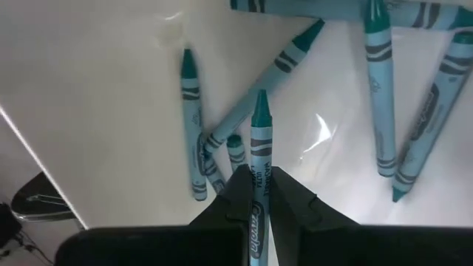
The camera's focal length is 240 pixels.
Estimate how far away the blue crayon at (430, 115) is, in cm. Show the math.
Physical span: about 1.1 cm
Opposite edges: (421, 111), (444, 122)
Span in the image = sqrt((444 - 421)^2 + (122 - 111)^2) = 25 px
Depth = focal length * physical span / span in the image = 240 * 1.1 / 25 = 10.6 cm
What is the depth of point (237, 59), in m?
0.12
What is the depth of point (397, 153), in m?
0.13
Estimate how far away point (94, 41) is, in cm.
13.0
